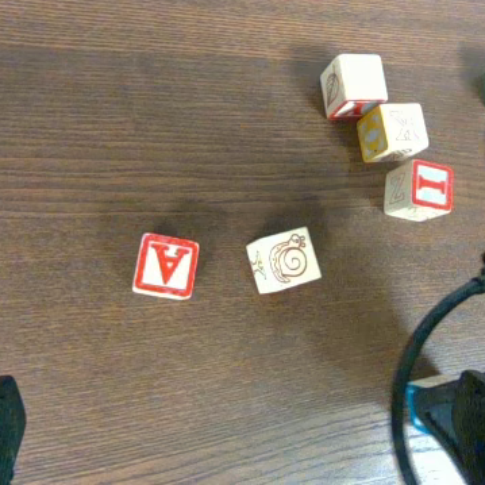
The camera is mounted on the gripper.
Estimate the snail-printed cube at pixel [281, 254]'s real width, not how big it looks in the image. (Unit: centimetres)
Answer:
3.8
